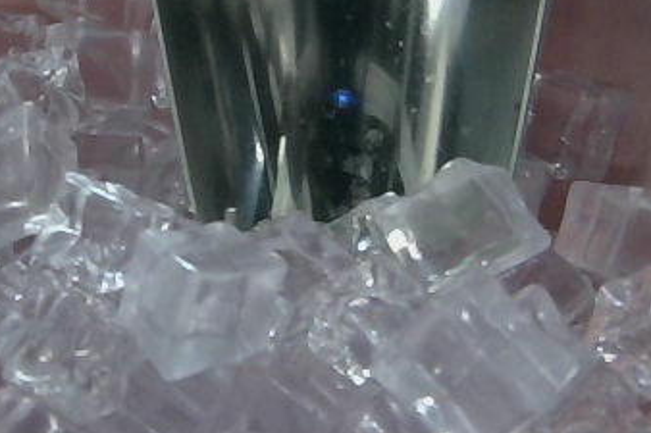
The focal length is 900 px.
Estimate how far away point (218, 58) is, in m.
0.197
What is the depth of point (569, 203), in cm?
21.1
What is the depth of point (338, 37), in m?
0.196
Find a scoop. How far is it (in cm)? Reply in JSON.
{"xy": [330, 24], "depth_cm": 19.6}
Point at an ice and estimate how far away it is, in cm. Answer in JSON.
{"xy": [617, 228], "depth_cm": 20.5}
